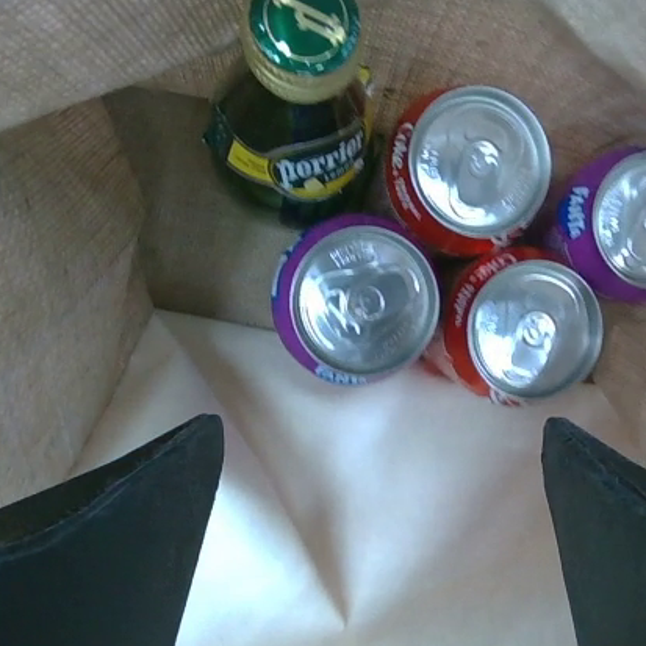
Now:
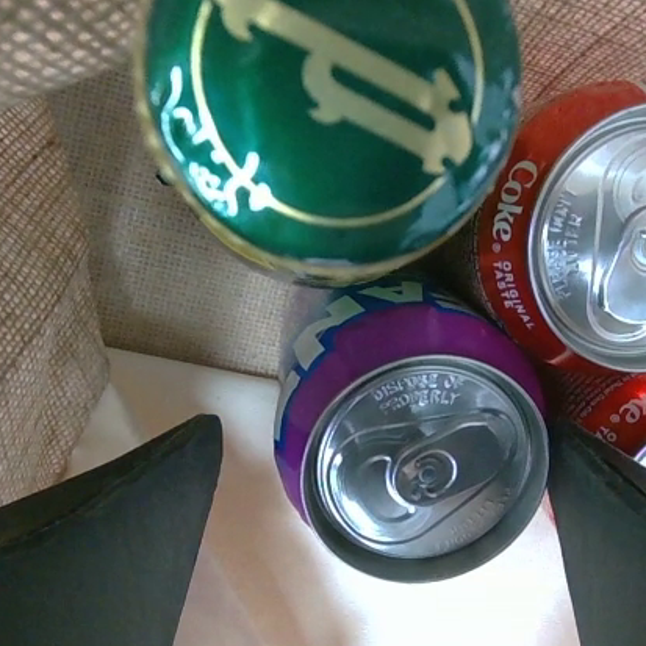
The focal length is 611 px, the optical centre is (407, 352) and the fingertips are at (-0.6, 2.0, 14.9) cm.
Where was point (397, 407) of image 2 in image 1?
[345, 260]
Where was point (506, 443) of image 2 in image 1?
[412, 286]
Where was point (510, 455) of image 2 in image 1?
[415, 295]
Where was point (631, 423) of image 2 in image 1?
[482, 278]
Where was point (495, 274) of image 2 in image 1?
[395, 187]
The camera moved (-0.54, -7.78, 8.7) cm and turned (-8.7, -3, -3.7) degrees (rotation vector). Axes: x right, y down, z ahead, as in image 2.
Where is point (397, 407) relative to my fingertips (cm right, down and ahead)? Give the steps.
In image 1: (345, 260)
Lens distortion: small
With the camera's turn undone = (345, 260) rotated by (8.7, 3, 3.7) degrees = (385, 160)
Shift in y = 160 − 407 = -247 px
Pixels from centre = 160 − 352 = -192 px
Depth = (focal length × move down − pixels from centre × move ahead) / shift = (611 × (-7.78) − (-192) × 8.7) / (-247) = (-4753.58 − (-1670.4)) / (-247) = -3083.18 / (-247) = 12.5 cm
Right of the camera = (x − centre x) × depth / focal length = (397 − 407) × 12.5 / 611 = -0.2 cm
Down from the camera = (y − centre y) × depth / focal length = (407 − 352) × 12.5 / 611 = 1.1 cm
Offset = (right, down, depth) − fingertips = (-0.2, 1.1, 12.5) − (-0.6, 2.0, 14.9) = (0.4, -0.9, -2.4) cm
Between the fingers? no
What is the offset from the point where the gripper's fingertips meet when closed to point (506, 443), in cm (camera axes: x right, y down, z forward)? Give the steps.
In image 1: (412, 286)
Lens distortion: small
With the camera's turn undone = (412, 286) rotated by (8.7, 3, 3.7) degrees = (452, 191)
Shift in y = 191 − 443 = -252 px
Pixels from centre = 191 − 352 = -161 px
Depth = (focal length × move down − pixels from centre × move ahead) / shift = (611 × (-7.78) − (-161) × 8.7) / (-252) = (-4753.58 − (-1400.7)) / (-252) = -3352.88 / (-252) = 13.3 cm
Right of the camera = (x − centre x) × depth / focal length = (506 − 407) × 13.3 / 611 = 2.2 cm
Down from the camera = (y − centre y) × depth / focal length = (443 − 352) × 13.3 / 611 = 2.0 cm
Offset = (right, down, depth) − fingertips = (2.2, 2.0, 13.3) − (-0.6, 2.0, 14.9) = (2.8, 0.0, -1.6) cm
Between the fingers? maybe
